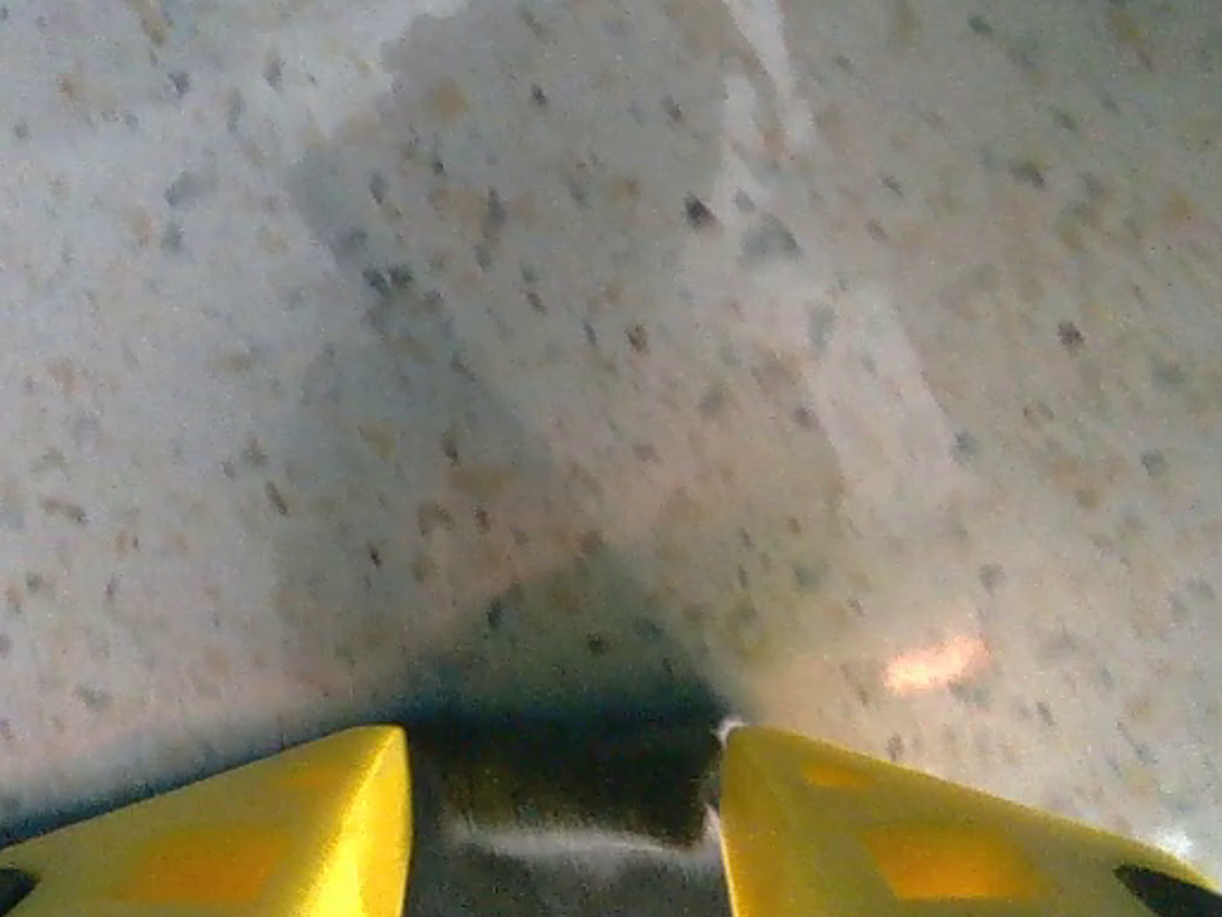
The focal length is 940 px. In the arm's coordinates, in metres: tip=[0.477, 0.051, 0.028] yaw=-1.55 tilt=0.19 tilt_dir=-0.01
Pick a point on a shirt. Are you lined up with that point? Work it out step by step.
Shirt: at (549, 894)
Going straight down, the gripper lands at: (564, 710)
Gap right in the picture ≈ -0.002 m
Gap up in the picture ≈ -0.026 m
Picture right, in the arm's axes = (cos(yaw), sin(yaw)) = (cos(-1.55), sin(-1.55)) = (0.021, -1.000)
Picture up, in the arm's axes = (-sin(yaw), cos(yaw)) = (1.000, 0.021)
Move = gap right × picture right + gap up × picture up = -0.002 × (0.021, -1.000) + (-0.026) × (1.000, 0.021) = (-0.026, 0.001) m
Goal = tip + move = (0.477, 0.051) + (-0.026, 0.001) = (0.451, 0.052) m
Length of the move = √((-0.026)² + 0.001²) = 0.026 m
Lined up (within 0.02 m)? 0.026 ≥ 0.02, so no
